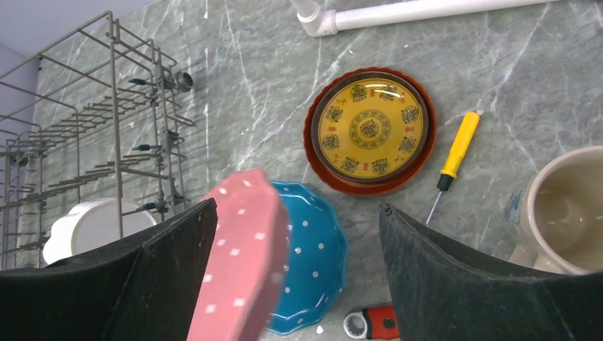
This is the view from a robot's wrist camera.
The sideways correction needed to align the end effector with the blue plate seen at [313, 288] is 13 mm right.
The forward offset of the white scalloped bowl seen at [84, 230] from the gripper's fingertips along the gripper's axis is 105 mm.
The lateral shift required before the jaws line up with the white scalloped bowl is 273 mm left.
The remaining forward travel before the fingers are even with the blue plate is 56 mm.
